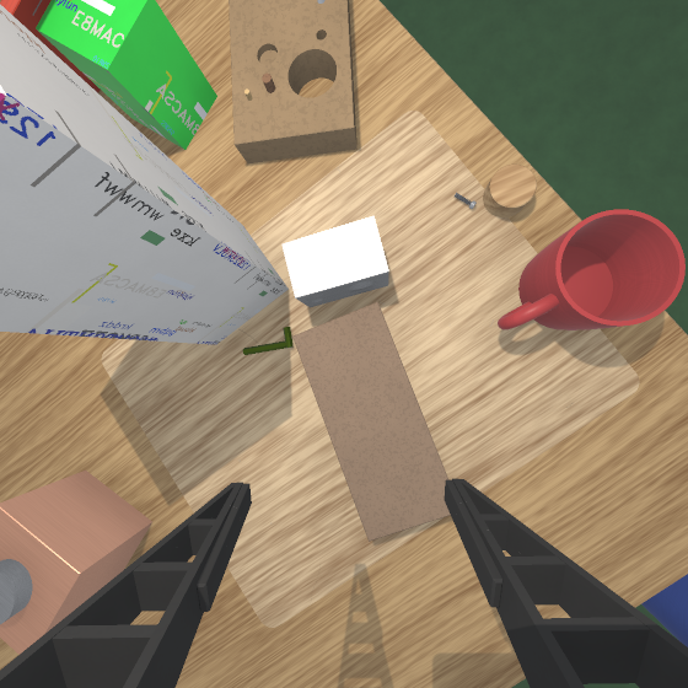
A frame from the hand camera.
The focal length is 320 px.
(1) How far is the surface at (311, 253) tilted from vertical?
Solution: 90°
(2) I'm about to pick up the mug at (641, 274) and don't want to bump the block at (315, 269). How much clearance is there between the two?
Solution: 0.088 m
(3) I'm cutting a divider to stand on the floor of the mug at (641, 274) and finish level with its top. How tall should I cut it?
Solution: 0.055 m
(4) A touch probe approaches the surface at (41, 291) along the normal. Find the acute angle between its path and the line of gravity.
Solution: 90°
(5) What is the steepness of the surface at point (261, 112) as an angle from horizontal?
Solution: 0°
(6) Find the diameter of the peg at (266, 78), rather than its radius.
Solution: 0.008 m
